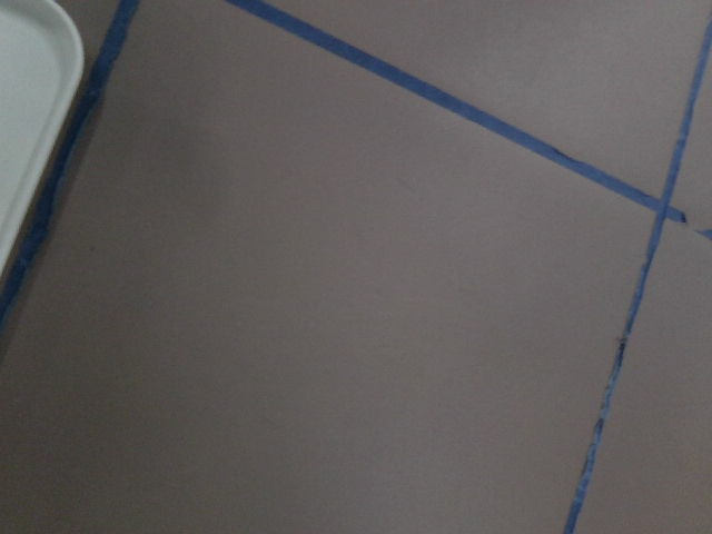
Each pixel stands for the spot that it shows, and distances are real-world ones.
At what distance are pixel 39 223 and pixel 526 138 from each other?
0.975 feet

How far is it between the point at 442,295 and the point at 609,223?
140 millimetres

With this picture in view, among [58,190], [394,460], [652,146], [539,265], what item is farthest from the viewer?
[652,146]

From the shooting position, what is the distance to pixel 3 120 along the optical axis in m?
0.26

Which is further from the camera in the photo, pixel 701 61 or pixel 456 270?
pixel 701 61

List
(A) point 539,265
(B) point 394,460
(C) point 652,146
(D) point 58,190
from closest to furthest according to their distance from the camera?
(D) point 58,190, (B) point 394,460, (A) point 539,265, (C) point 652,146

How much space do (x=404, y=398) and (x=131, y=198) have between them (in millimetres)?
201

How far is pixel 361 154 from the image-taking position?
315 mm

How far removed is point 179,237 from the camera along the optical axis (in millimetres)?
288

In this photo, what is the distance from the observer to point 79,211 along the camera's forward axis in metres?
0.27

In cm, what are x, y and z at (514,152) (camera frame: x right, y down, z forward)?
(10.6, -7.8, 34.6)

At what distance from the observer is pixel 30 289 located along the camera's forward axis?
0.876ft

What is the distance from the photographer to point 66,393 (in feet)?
0.90

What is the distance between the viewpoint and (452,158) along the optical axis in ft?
1.09

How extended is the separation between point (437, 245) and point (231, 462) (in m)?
0.18

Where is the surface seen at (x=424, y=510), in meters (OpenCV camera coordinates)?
(0.044, 0.157, 0.337)

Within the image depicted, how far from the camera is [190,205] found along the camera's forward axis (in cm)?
28.9

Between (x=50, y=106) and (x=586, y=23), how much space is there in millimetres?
342

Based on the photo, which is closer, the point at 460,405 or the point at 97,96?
the point at 97,96

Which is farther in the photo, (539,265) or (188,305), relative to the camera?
(539,265)

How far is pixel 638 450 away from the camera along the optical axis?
1.269ft

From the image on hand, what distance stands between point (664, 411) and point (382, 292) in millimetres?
248

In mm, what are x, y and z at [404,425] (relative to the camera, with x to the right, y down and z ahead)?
(31, 100, 331)
